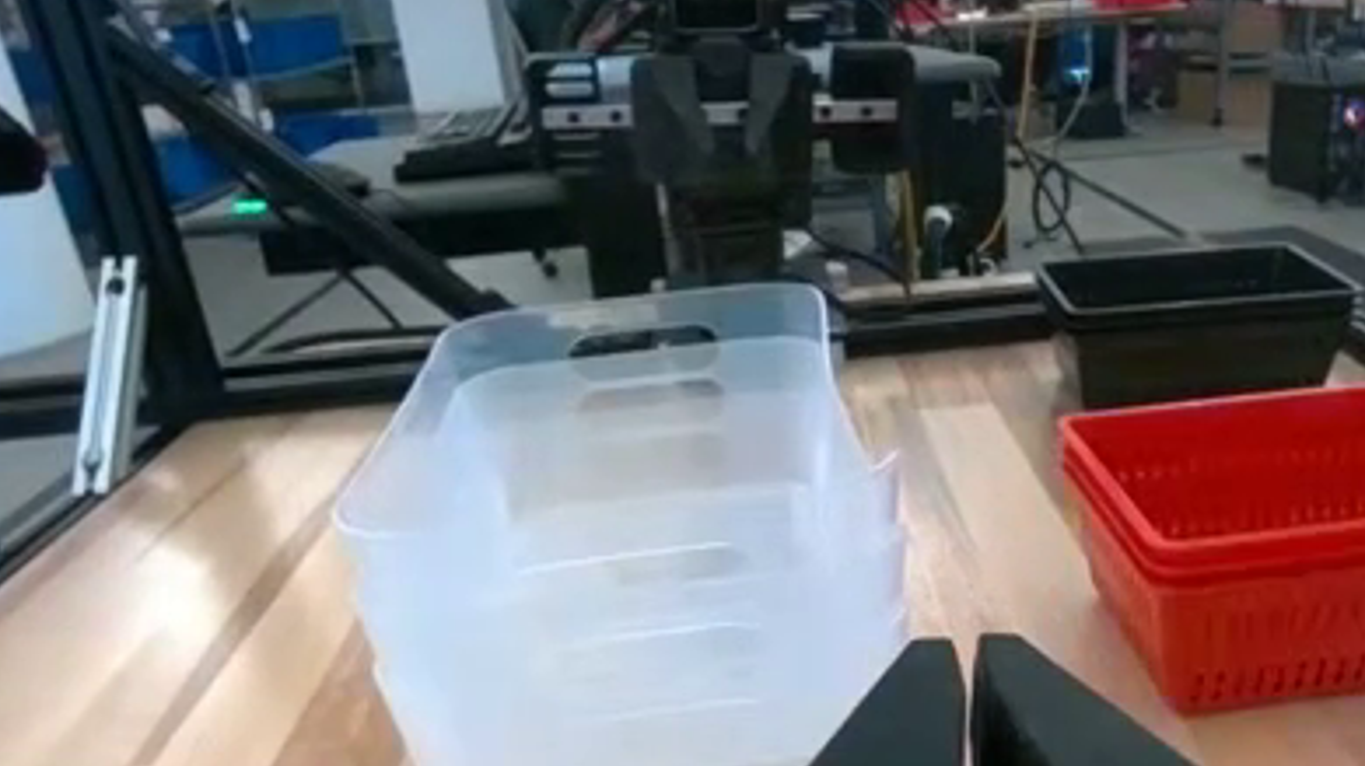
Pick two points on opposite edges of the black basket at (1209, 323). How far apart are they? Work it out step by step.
Actual size ~ 15.7 cm
Opposite edges: (1058, 336), (1348, 312)
Size in pixels = sqrt((1348 - 1058)**2 + (336 - 312)**2) = 291 px
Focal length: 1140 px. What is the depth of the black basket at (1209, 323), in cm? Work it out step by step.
Distance from the camera = focal length * actual size / size in pixels = 1140 * 15.7 / 291 = 61.5 cm
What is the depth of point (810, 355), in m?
0.397
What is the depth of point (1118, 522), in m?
0.375
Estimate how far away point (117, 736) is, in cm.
39.7
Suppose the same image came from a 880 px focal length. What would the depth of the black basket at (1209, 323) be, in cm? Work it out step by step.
Distance from the camera = focal length * actual size / size in pixels = 880 * 15.7 / 291 = 47.5 cm
